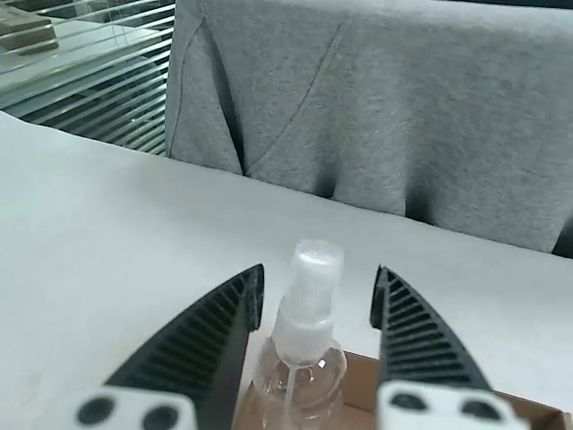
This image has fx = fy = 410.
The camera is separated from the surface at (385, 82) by 31.5 centimeters.
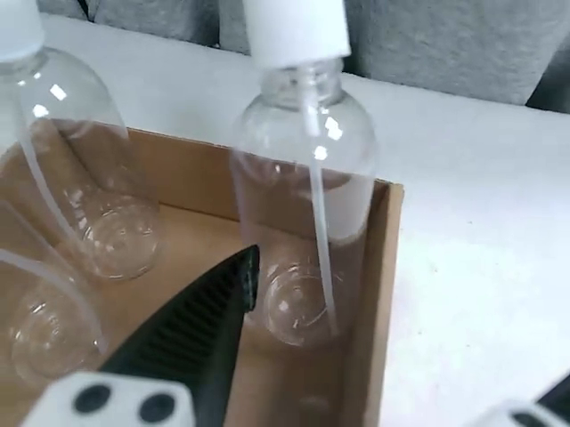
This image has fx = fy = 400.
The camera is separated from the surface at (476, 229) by 21.1 centimeters.
